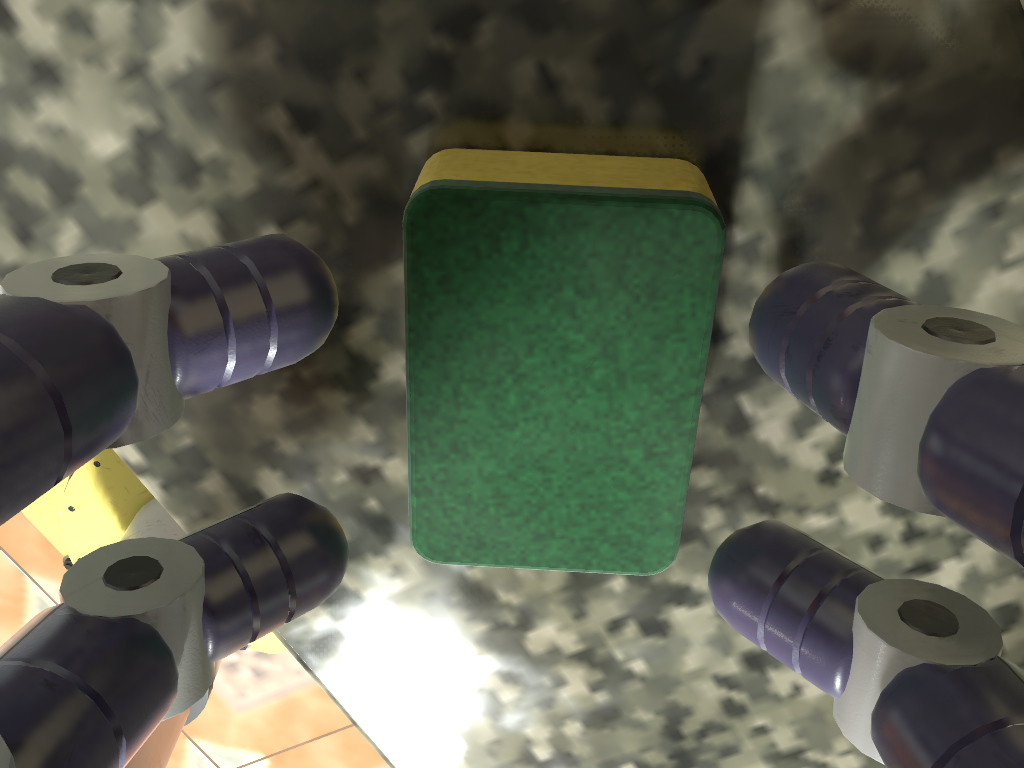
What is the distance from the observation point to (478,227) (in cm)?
19.1

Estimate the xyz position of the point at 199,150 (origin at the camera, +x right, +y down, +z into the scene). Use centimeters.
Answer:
(-7.1, -5.3, 21.9)

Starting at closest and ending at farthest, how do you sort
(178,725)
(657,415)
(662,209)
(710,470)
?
(662,209) < (657,415) < (710,470) < (178,725)

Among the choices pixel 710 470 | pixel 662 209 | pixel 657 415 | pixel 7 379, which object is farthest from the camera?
pixel 710 470

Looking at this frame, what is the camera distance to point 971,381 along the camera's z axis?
5.37 inches

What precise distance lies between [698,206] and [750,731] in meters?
0.19

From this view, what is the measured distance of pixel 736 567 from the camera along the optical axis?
0.20 metres

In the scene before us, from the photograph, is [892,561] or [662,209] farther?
[892,561]

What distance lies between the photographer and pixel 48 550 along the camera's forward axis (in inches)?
56.96

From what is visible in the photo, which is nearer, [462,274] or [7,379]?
[7,379]

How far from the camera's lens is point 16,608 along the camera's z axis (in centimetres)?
150.7

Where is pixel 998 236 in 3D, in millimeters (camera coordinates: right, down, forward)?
(112, -34, 220)

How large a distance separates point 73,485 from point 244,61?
3.640ft

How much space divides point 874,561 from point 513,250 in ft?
0.48

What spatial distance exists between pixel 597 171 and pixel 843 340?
0.220ft

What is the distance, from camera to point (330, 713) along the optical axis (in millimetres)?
1591

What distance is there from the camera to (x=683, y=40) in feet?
0.67

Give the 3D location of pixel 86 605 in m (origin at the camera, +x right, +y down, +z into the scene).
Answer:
(-0.076, 0.040, 0.172)

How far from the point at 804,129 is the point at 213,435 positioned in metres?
0.17

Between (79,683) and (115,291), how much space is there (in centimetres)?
6.4

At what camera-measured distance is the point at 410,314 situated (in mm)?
201

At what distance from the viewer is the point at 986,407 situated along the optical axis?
0.13 metres

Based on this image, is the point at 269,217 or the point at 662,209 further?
the point at 269,217
